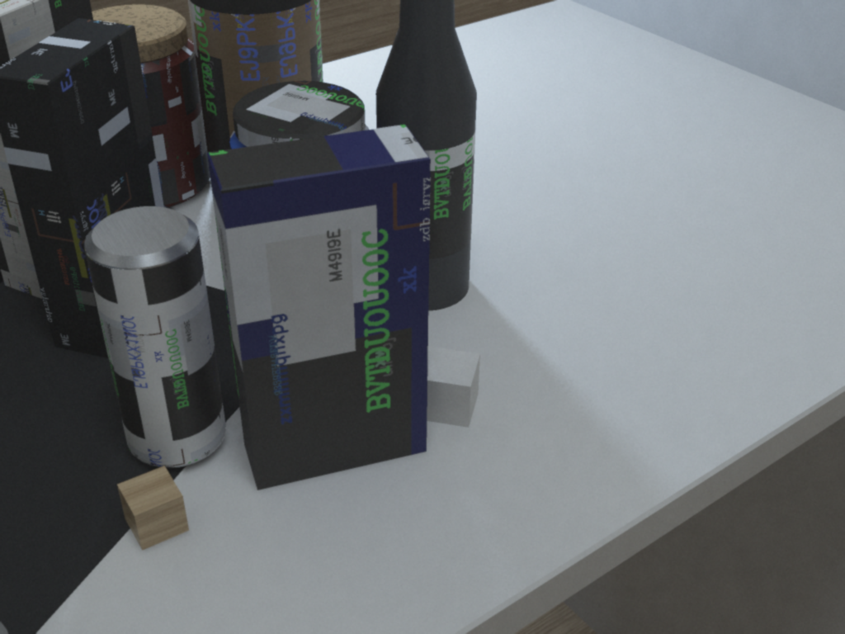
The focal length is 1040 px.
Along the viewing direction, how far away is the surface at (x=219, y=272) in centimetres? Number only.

70.5

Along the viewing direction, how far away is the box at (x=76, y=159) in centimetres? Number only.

55.7

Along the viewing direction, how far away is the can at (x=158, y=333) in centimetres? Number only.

49.5

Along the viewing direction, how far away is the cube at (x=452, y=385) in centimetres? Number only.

56.6

